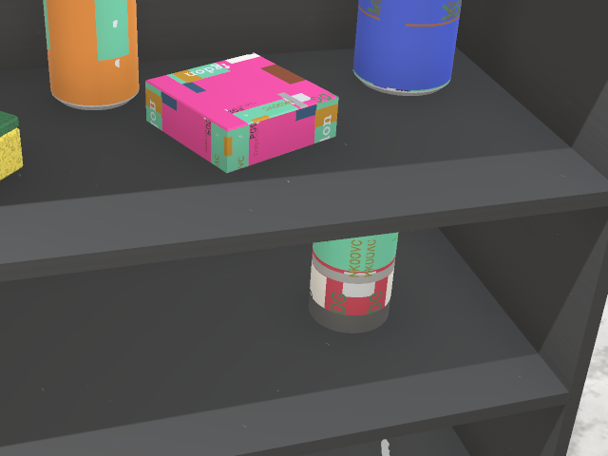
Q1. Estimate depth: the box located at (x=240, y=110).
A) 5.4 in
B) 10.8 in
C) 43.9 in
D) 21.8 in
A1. D

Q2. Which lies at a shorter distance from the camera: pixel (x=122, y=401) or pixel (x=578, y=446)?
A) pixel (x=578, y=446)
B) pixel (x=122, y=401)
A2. B

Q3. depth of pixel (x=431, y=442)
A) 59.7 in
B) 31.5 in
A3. B

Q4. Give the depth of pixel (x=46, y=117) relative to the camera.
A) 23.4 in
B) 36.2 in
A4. A

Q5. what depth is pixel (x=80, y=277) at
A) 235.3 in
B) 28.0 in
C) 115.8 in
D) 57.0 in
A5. B

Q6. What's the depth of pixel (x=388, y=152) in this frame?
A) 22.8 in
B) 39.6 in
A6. A

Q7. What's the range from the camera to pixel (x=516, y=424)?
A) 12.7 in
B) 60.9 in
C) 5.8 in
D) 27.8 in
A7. D

